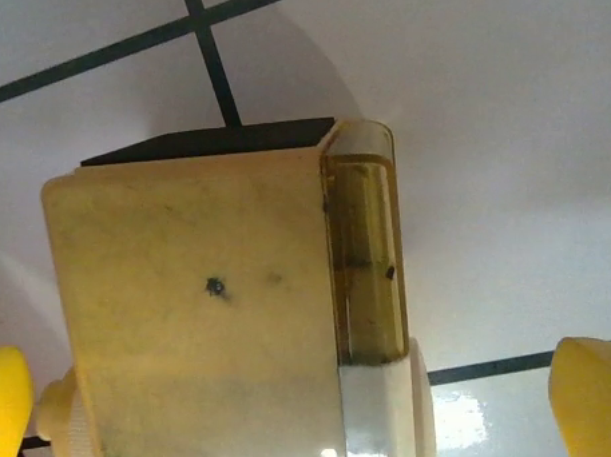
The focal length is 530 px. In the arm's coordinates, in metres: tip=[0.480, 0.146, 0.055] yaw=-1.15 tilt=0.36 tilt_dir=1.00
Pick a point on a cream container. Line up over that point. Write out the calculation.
Cream container: at (207, 318)
Spot straight below the gripper: (285, 371)
Offset right in the image ≈ -0.012 m
Offset up in the image ≈ 0.013 m
Image right, in the arm's axes = (cos(yaw), sin(yaw)) = (cos(-1.15), sin(-1.15)) = (0.408, -0.913)
Image up, in the arm's axes = (-sin(yaw), cos(yaw)) = (0.913, 0.408)
Move = offset right × image right + offset up × image up = -0.012 × (0.408, -0.913) + 0.013 × (0.913, 0.408) = (0.007, 0.016) m
Goal = tip + move = (0.480, 0.146) + (0.007, 0.016) = (0.487, 0.162) m
Distance to move = √(0.007² + 0.016²) = 0.017 m
Lined up already (within 0.02 m)? 0.017 < 0.02, so yes
